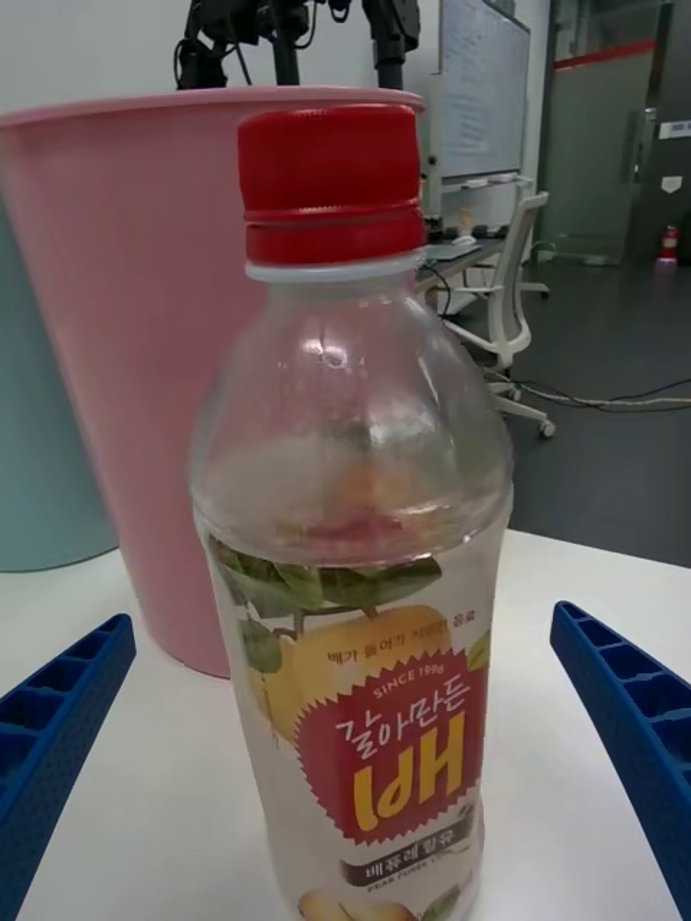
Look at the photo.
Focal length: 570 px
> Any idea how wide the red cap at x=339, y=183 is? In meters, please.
0.029 m.
